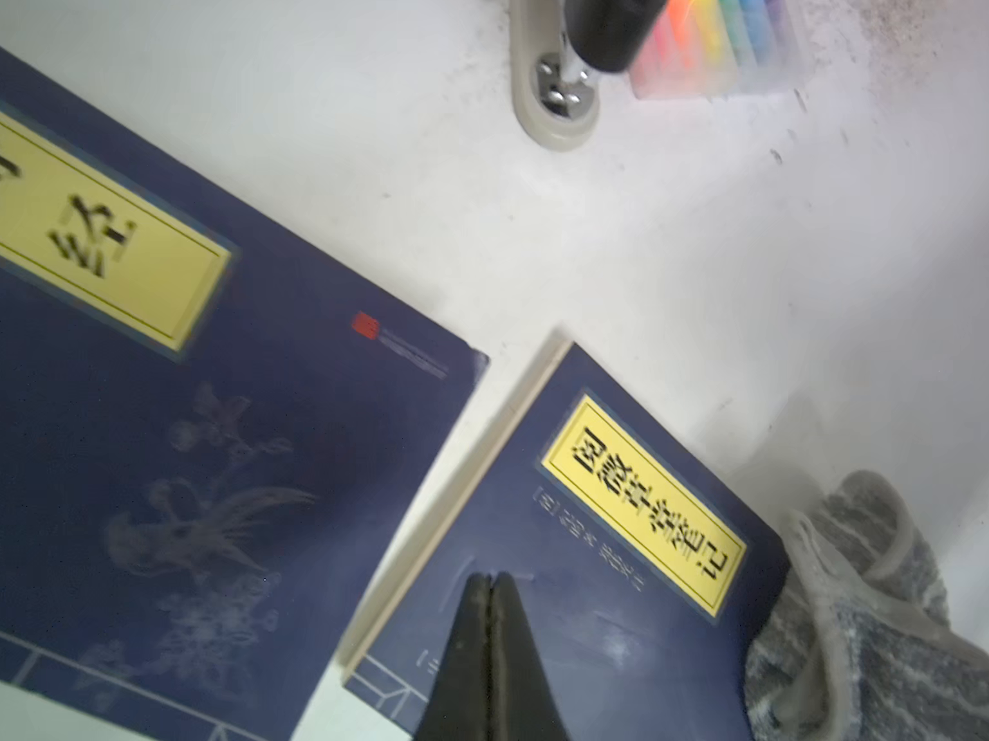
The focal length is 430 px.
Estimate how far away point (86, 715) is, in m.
0.11
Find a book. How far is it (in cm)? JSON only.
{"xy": [648, 568], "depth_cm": 16.8}
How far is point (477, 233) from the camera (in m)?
0.17
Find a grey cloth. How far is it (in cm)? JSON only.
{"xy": [858, 667], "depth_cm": 15.9}
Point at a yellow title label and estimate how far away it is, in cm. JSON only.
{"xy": [600, 463], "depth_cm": 16.7}
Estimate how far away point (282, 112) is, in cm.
14.9
